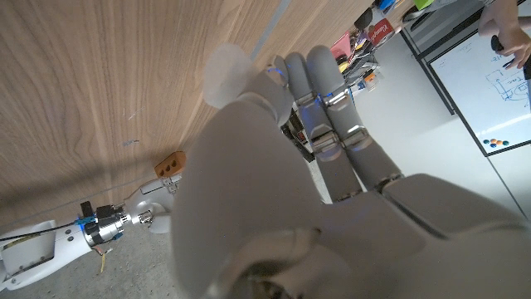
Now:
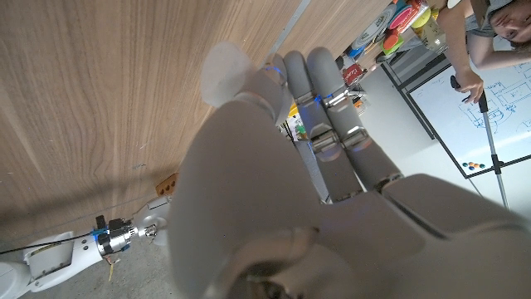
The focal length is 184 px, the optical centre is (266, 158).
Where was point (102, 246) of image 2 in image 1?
[90, 236]
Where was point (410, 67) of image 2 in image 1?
[433, 33]
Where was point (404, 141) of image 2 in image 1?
[419, 118]
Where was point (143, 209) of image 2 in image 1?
[136, 194]
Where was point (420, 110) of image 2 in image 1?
[440, 83]
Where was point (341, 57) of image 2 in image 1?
[369, 11]
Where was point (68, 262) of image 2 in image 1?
[50, 255]
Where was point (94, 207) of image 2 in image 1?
[86, 190]
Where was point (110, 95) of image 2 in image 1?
[68, 28]
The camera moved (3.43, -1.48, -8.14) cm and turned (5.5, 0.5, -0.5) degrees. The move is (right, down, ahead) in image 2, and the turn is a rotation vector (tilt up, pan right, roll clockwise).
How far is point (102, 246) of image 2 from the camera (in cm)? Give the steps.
Same point in image 1: (90, 236)
Lens distortion: small, but non-square pixels can throw off triangulation
Estimated depth ≈ 39.1 cm
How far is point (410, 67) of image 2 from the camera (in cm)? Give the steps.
Same point in image 1: (433, 33)
Lens distortion: small, but non-square pixels can throw off triangulation
Estimated depth ≈ 157.4 cm
